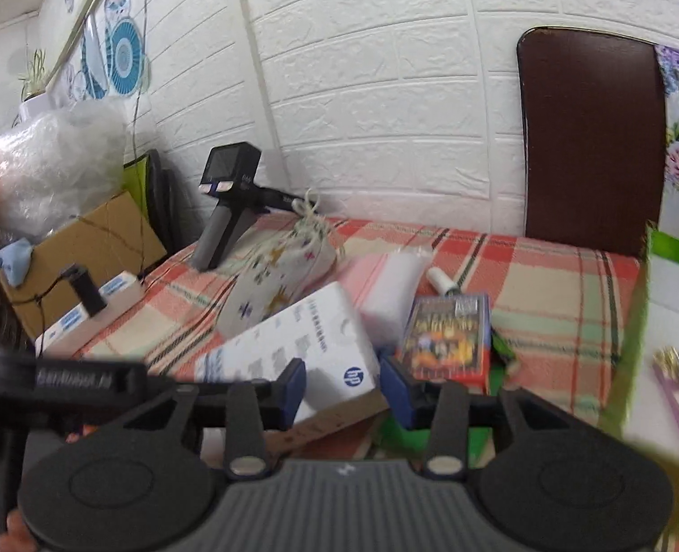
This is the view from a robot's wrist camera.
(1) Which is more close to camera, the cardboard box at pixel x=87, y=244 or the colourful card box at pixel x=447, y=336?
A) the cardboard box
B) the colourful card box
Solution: B) the colourful card box
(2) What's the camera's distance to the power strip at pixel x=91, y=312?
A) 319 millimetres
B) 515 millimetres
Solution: A) 319 millimetres
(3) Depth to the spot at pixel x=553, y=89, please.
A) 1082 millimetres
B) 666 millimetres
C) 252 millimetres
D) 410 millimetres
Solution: C) 252 millimetres
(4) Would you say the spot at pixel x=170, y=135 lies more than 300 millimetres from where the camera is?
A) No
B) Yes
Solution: B) Yes
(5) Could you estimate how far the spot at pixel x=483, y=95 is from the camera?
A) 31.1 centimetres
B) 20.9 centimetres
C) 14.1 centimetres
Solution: A) 31.1 centimetres
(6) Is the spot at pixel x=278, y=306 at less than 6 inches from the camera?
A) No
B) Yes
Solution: A) No
